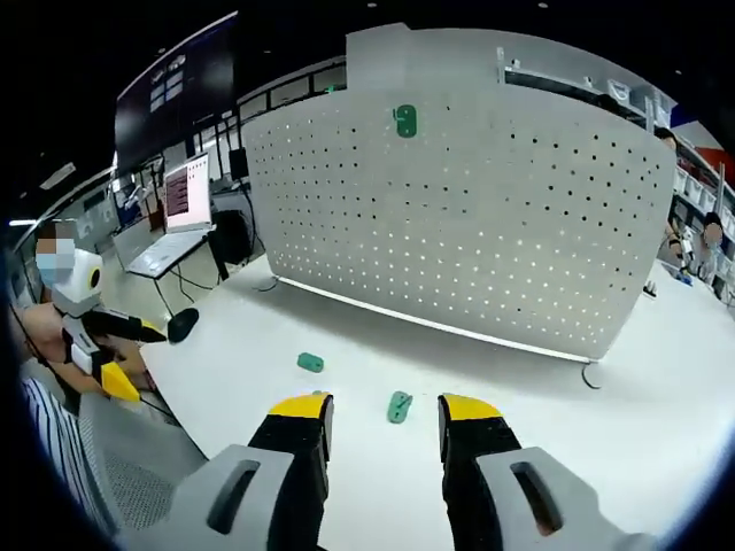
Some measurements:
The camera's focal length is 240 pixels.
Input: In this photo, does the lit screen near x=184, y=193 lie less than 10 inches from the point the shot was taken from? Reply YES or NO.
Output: NO
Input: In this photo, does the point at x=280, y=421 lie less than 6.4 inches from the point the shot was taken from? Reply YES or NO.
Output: YES
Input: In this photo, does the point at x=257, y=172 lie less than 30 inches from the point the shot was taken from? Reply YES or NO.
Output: YES
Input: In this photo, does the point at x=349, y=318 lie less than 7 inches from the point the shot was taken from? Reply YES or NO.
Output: NO
